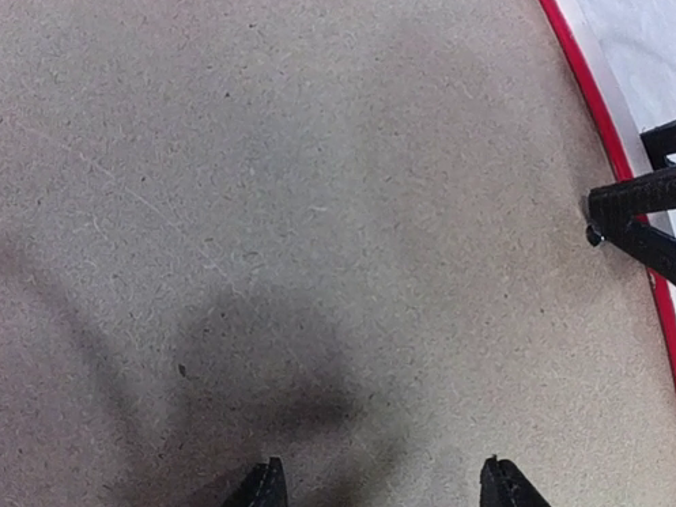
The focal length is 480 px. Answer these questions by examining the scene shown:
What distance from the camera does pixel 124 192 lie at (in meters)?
0.098

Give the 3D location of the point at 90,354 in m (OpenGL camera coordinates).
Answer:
(-0.052, -0.021, -0.090)

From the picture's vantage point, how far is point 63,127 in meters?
0.096

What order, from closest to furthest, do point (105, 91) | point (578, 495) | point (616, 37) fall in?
point (105, 91), point (578, 495), point (616, 37)

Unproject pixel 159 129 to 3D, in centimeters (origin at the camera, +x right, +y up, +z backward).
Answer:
(-4.1, 2.8, -10.3)

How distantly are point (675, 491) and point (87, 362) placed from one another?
0.208 metres

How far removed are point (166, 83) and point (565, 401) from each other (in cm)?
14.0

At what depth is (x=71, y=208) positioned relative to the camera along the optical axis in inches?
3.69

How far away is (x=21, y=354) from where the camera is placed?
0.280ft

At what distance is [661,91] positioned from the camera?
20.0 centimetres

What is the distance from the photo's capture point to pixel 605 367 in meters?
0.137

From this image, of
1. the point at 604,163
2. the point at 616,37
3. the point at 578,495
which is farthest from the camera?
the point at 616,37

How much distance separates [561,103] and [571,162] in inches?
0.87

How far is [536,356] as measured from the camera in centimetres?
12.8

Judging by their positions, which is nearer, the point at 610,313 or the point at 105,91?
the point at 105,91

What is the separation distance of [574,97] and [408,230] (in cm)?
9.2

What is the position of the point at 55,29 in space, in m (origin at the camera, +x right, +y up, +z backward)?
(-0.072, 0.055, -0.097)

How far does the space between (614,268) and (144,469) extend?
0.152 meters

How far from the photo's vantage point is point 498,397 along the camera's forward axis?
0.121 m

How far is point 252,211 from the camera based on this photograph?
107mm

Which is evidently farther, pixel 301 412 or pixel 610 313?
pixel 610 313

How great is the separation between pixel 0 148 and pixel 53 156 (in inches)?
0.56
